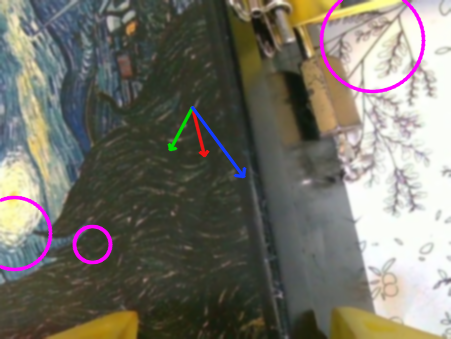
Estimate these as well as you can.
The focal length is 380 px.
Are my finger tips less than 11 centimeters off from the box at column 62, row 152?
Yep.
